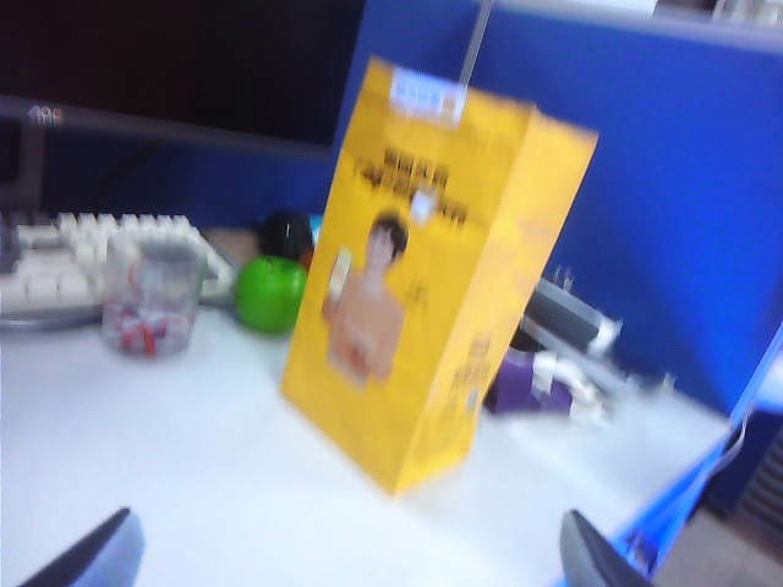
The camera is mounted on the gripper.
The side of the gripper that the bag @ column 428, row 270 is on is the right.
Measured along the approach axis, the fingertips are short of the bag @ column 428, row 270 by 10.7 inches.
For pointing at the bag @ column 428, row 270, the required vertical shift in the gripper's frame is down.
